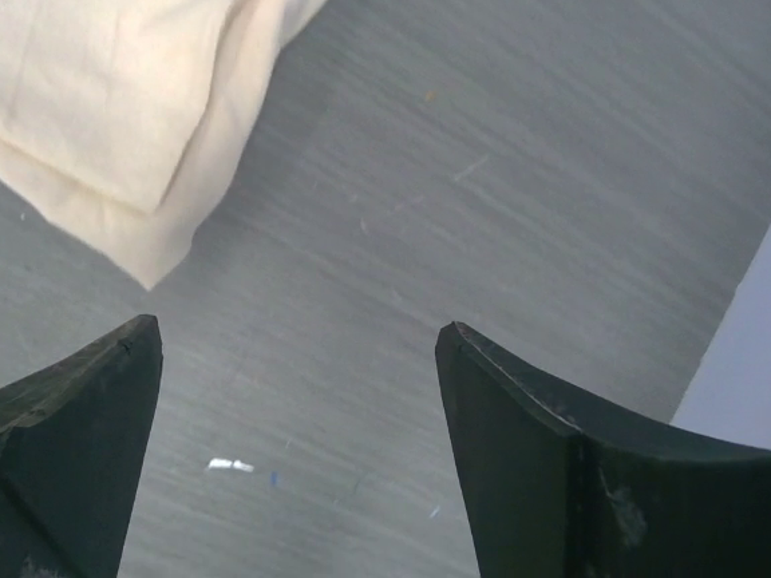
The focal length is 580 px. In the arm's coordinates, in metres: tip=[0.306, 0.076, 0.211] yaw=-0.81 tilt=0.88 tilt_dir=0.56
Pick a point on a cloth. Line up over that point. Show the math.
Cloth: at (72, 52)
Going straight down, the gripper lands at: (225, 289)
Gap right in the image ≈ -0.072 m
Gap up in the image ≈ 0.109 m
Image right, in the arm's axes = (cos(yaw), sin(yaw)) = (cos(-0.81), sin(-0.81)) = (0.689, -0.724)
Image up, in the arm's axes = (-sin(yaw), cos(yaw)) = (0.724, 0.689)
Move = gap right × image right + gap up × image up = -0.072 × (0.689, -0.724) + 0.109 × (0.724, 0.689) = (0.029, 0.127) m
Target = tip + move = (0.306, 0.076) + (0.029, 0.127) = (0.335, 0.203) m
Length of the move = √(0.029² + 0.127²) = 0.130 m
Lined up before moving (within 0.02 m)? 0.130 ≥ 0.02, so no
